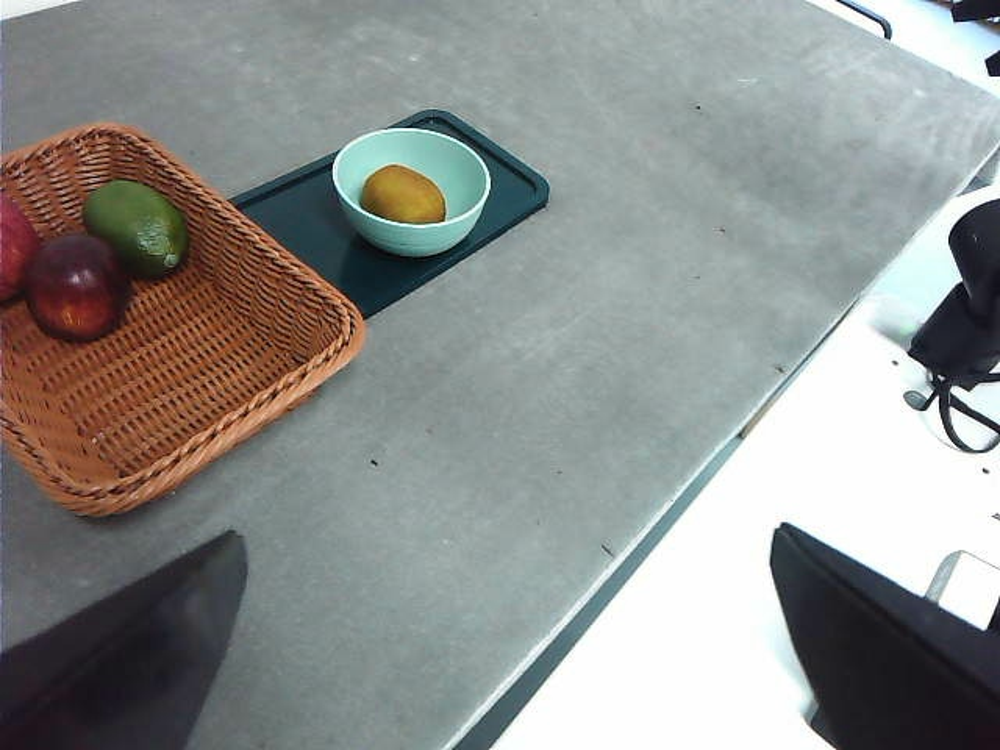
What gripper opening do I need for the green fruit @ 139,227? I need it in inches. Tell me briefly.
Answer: 1.9 in, roughly.
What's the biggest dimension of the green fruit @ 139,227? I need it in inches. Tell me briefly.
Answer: I'd say 2.9 in.
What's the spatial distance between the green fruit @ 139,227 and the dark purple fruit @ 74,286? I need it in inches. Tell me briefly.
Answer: Just about 2.4 in.
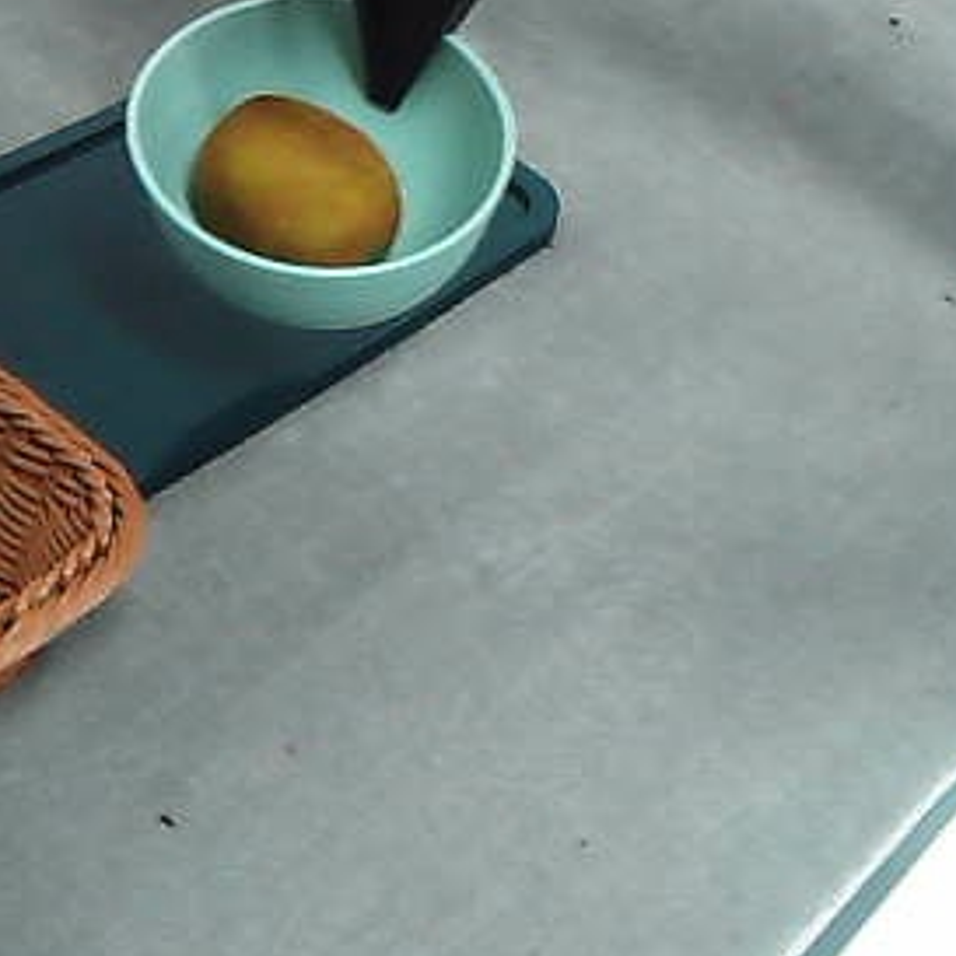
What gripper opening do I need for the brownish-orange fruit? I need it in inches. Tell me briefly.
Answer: 2.9 in, roughly.
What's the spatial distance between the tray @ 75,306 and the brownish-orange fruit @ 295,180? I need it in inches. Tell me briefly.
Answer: Just about 3.7 in.
